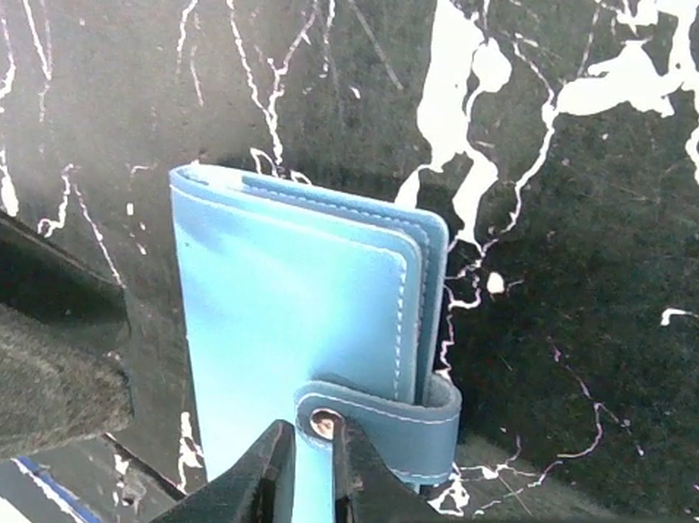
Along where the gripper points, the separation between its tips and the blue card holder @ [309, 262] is 25 millimetres.
